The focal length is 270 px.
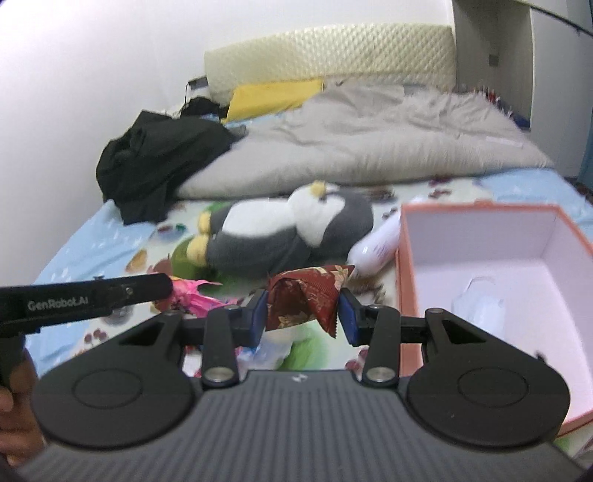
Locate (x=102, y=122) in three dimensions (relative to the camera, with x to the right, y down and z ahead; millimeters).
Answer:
(-1239, -659, 1284)

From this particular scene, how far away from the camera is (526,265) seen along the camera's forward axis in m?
0.375

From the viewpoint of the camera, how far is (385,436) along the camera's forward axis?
3.7 cm

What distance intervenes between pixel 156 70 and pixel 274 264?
2.192 meters

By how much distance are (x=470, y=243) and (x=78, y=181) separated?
5.622 feet

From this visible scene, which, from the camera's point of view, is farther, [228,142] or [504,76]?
[504,76]

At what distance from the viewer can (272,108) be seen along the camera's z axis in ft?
5.222

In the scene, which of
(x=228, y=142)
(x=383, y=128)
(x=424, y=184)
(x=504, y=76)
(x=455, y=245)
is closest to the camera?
(x=455, y=245)

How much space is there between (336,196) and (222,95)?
1.794 m

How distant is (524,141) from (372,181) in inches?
28.69

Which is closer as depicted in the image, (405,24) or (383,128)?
(383,128)

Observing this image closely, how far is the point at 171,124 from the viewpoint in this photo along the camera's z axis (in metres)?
0.856

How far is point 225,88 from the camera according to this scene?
1.816 meters

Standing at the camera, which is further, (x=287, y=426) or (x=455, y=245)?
(x=455, y=245)

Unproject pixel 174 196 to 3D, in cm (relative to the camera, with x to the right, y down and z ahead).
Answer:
(-38.8, -9.7, 76.9)

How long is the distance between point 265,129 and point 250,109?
675mm

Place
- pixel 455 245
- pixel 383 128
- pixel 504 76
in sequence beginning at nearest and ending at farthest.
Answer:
1. pixel 455 245
2. pixel 383 128
3. pixel 504 76

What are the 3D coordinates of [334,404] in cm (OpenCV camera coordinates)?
(0.7, 3.5, 4.7)

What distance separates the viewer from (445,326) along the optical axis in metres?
0.079

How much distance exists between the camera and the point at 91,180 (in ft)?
4.054

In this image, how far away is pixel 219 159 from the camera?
2.767 feet

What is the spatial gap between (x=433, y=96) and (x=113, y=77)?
1941mm

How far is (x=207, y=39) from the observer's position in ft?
5.427
